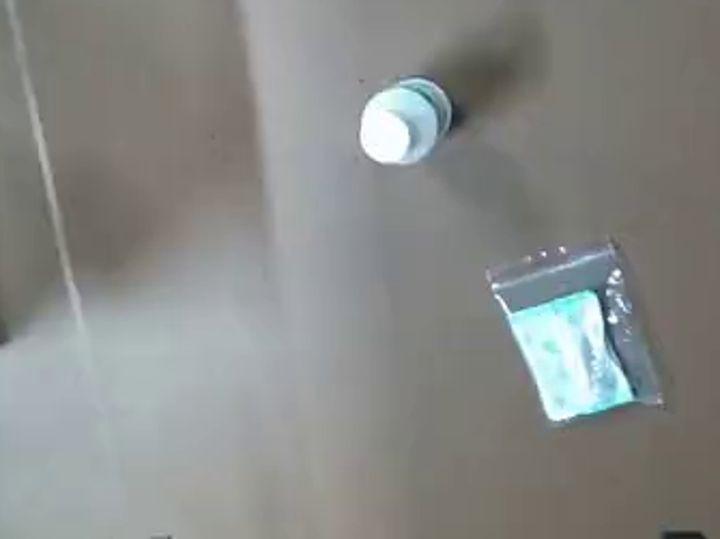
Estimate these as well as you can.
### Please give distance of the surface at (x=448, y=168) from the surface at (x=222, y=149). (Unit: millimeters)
162 mm.

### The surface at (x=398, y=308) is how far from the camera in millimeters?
607 mm.

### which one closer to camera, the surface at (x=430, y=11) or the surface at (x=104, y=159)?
The surface at (x=430, y=11).

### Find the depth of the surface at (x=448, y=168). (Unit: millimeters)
562 mm.

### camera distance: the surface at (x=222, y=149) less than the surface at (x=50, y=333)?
Yes.

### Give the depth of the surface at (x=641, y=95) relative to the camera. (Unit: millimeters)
512 mm.

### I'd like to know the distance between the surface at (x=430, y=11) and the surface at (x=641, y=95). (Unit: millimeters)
146 mm.

